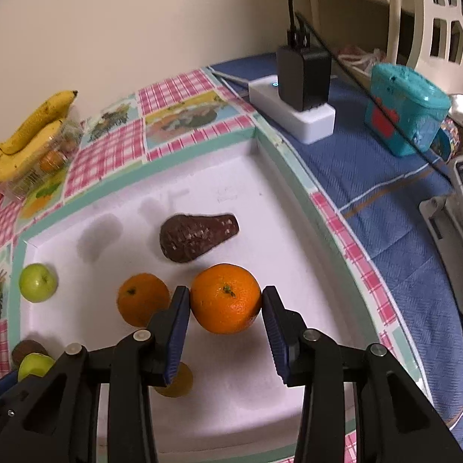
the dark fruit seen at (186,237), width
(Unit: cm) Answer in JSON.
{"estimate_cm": 2.6}
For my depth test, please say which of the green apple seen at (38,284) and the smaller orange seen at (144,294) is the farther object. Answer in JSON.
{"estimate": "green apple"}
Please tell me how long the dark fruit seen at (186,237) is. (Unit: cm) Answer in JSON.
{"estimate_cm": 4.7}
